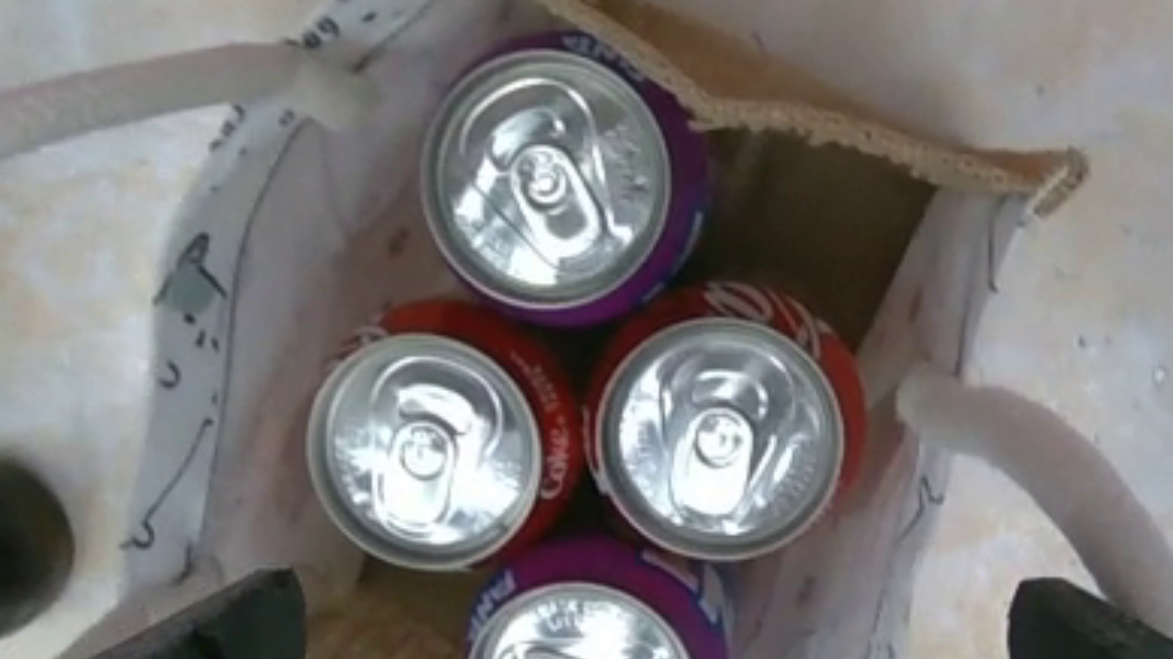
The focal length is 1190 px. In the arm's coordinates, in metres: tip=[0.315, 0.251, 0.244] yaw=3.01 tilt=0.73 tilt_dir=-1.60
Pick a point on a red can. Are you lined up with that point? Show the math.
Red can: pixel (439, 445)
Going straight down, the gripper lands at: (712, 448)
Gap right in the image ~ -0.060 m
Gap up in the image ~ -0.001 m
Image right, in the arm's axes = (cos(yaw), sin(yaw)) = (cos(3.01), sin(3.01)) = (-0.991, 0.131)
Image up, in the arm's axes = (-sin(yaw), cos(yaw)) = (-0.131, -0.991)
Move = gap right * image right + gap up * image up = -0.060 * (-0.991, 0.131) + (-0.001) * (-0.131, -0.991) = (0.060, -0.007) m
New position = tip + move = (0.315, 0.251) + (0.060, -0.007) = (0.375, 0.244) m
Distance to move = sqrt(0.060**2 + (-0.007)**2) = 0.060 m
Lined up (within 0.02 m)? 0.060 >= 0.02, so no
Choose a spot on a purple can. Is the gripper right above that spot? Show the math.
Purple can: pixel (560, 182)
Going straight down, the gripper lands at: (712, 448)
Gap right in the image ~ -0.033 m
Gap up in the image ~ 0.056 m
Image right, in the arm's axes = (cos(yaw), sin(yaw)) = (cos(3.01), sin(3.01)) = (-0.991, 0.131)
Image up, in the arm's axes = (-sin(yaw), cos(yaw)) = (-0.131, -0.991)
Move = gap right * image right + gap up * image up = -0.033 * (-0.991, 0.131) + 0.056 * (-0.131, -0.991) = (0.025, -0.060) m
New position = tip + move = (0.315, 0.251) + (0.025, -0.060) = (0.340, 0.191) m
Distance to move = sqrt(0.025**2 + (-0.060)**2) = 0.065 m
Lined up (within 0.02 m)? 0.065 >= 0.02, so no
